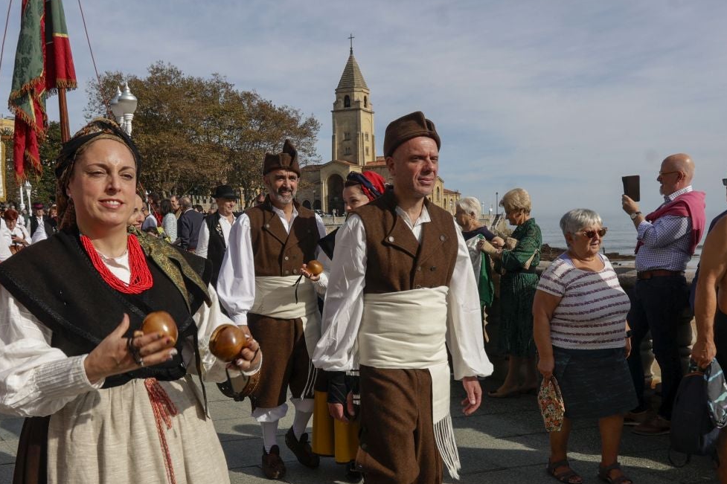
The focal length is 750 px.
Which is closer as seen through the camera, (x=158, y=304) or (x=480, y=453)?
(x=158, y=304)

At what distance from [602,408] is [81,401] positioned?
355 centimetres

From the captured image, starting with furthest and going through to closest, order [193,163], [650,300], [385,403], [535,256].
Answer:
[193,163] → [535,256] → [650,300] → [385,403]

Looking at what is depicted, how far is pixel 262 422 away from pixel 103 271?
331cm

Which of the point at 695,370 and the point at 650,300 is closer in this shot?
the point at 695,370

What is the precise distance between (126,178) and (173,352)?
0.62m

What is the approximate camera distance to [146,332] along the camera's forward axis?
181cm

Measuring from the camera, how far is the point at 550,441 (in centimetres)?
549

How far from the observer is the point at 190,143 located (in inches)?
1869

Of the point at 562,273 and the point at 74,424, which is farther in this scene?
the point at 562,273

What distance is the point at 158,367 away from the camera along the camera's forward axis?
213 cm

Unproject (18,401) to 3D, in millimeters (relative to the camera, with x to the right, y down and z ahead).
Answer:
(-866, 405, 1909)

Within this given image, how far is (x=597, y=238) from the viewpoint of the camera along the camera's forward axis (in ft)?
15.6

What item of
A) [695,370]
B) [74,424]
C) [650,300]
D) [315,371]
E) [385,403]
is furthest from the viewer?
[650,300]

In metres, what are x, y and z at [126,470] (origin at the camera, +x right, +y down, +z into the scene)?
(-0.63, 0.62, 2.00)

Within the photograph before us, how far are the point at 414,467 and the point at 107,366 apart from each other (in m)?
1.80

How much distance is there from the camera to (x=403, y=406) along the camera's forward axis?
3291mm

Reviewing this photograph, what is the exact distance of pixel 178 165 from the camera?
46.1 m

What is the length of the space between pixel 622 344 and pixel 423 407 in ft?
6.69

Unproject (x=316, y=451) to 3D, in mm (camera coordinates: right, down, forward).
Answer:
(-313, 1421, 4995)

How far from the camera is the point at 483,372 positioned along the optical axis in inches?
143

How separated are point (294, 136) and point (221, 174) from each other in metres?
9.47

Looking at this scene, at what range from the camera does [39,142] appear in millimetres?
4769
